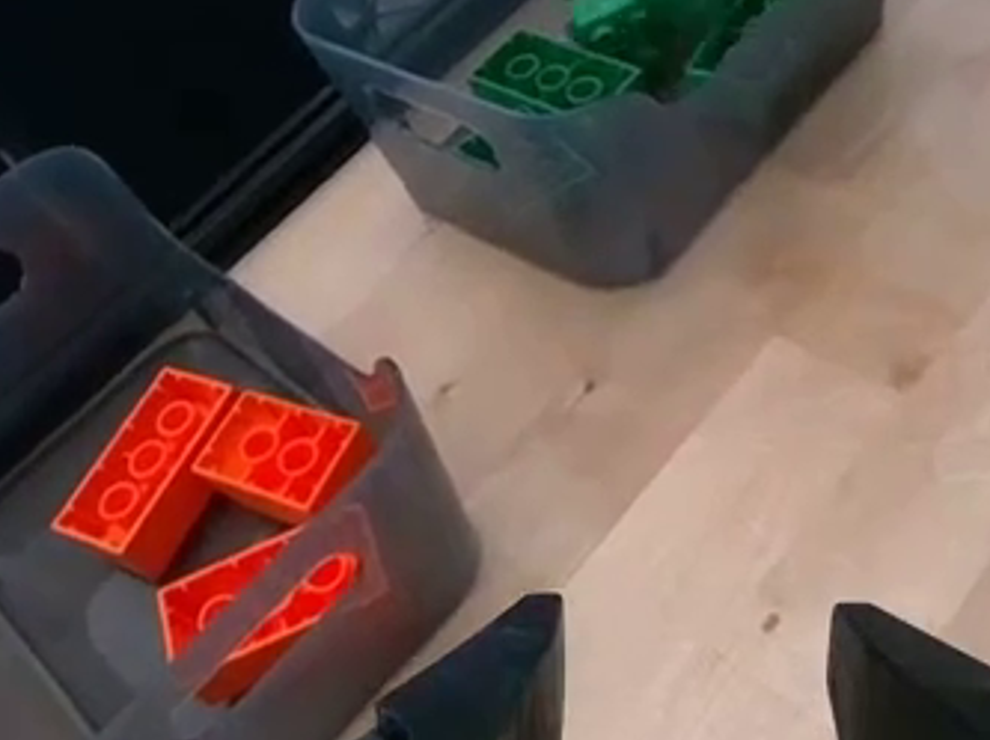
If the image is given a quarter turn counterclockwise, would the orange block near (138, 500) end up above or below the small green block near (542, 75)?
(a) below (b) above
a
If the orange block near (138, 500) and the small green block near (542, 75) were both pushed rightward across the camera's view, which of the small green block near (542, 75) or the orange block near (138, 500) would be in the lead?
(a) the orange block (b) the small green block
b
